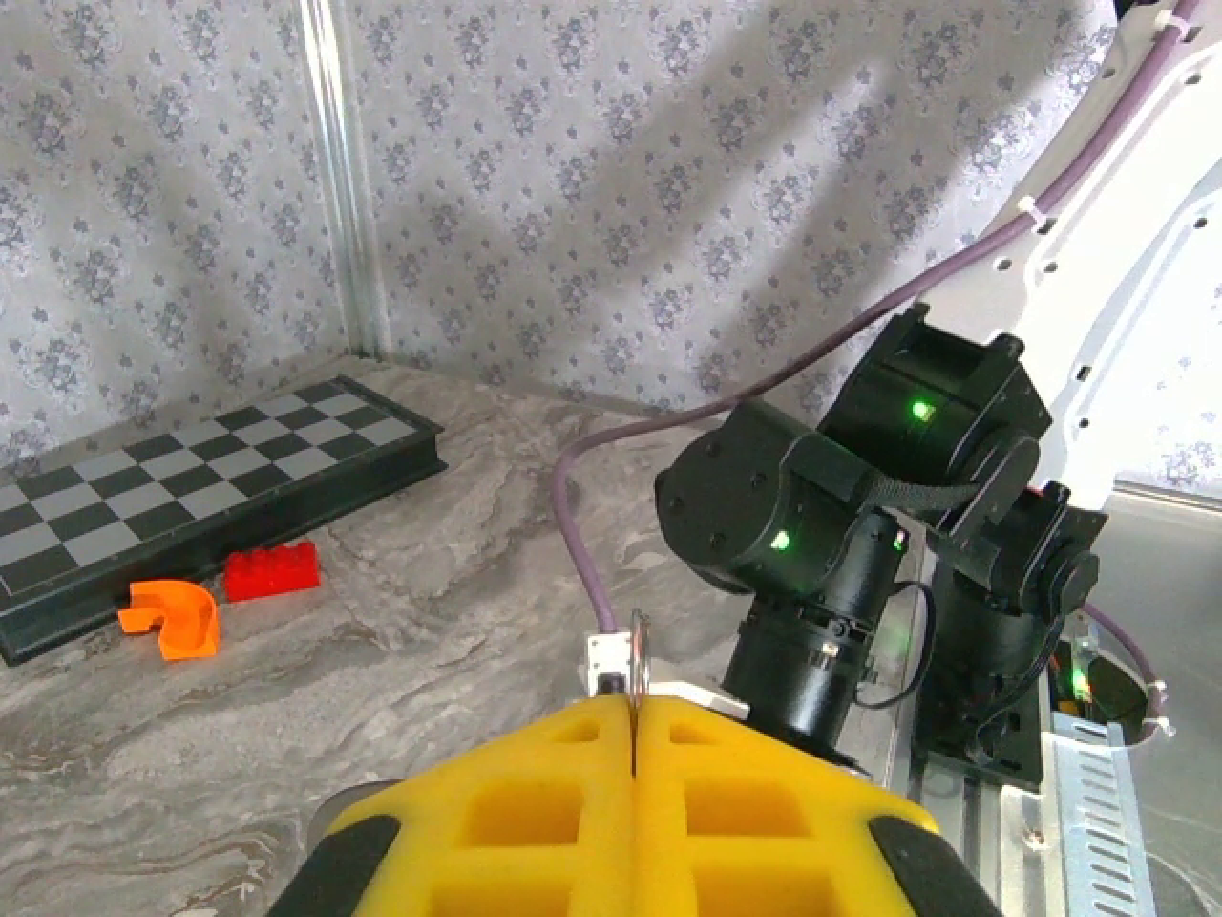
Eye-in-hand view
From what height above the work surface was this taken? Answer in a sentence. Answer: The lens's height over the work surface is 37 centimetres.
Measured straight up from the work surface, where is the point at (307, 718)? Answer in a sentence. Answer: The point at (307, 718) is 0 centimetres above the work surface.
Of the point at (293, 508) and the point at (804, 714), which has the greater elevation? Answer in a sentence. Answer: The one that's higher is the point at (804, 714).
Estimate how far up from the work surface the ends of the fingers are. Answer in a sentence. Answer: To bring its tips level with the work surface, the hand must descend 29 centimetres.
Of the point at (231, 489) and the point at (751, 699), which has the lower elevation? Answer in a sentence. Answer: Of the point at (231, 489) and the point at (751, 699), the point at (231, 489) is lower.
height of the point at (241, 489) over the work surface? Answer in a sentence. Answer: The point at (241, 489) is 4 centimetres above the work surface.
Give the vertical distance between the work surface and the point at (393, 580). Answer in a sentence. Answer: The point at (393, 580) is 0 centimetres above the work surface.
